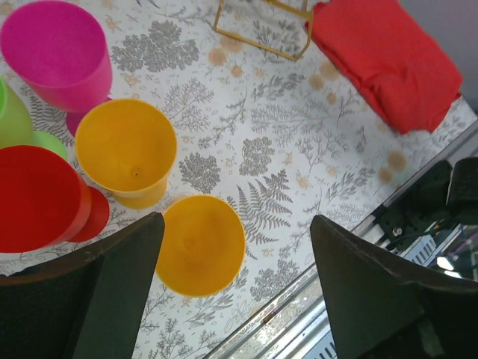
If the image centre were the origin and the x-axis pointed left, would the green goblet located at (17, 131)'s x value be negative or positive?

positive

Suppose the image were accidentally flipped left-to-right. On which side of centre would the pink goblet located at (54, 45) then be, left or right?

right

